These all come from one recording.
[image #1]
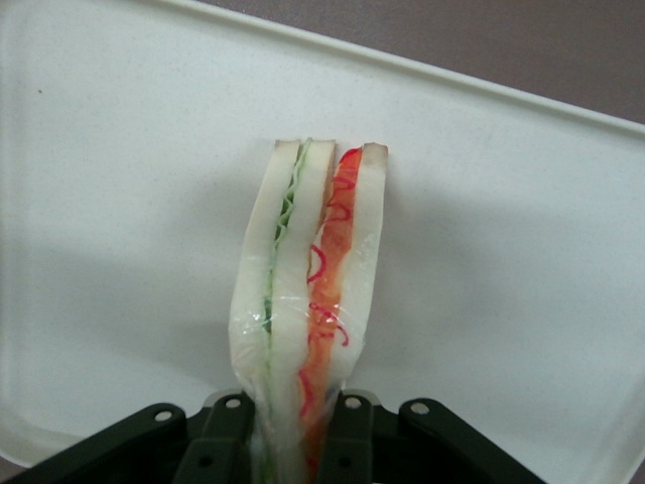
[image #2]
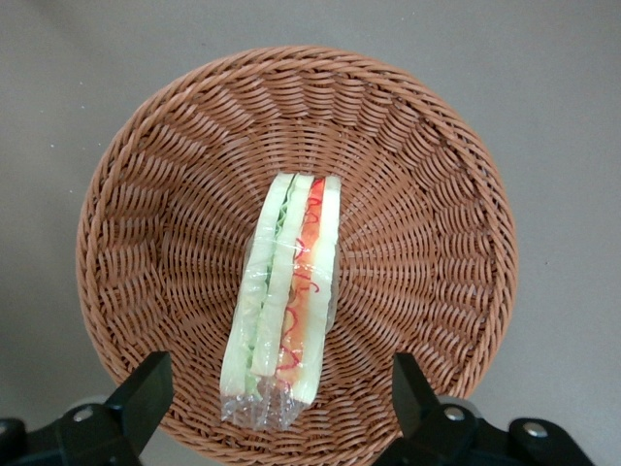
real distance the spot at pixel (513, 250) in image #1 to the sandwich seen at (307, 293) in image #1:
124 mm
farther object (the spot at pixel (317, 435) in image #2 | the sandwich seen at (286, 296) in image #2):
The spot at pixel (317, 435) in image #2
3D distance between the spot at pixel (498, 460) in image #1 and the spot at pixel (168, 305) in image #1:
174 mm
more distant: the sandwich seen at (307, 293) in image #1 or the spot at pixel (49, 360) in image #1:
The spot at pixel (49, 360) in image #1
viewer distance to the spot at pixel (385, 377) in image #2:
298 mm
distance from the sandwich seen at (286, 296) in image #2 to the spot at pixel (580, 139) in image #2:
267 mm
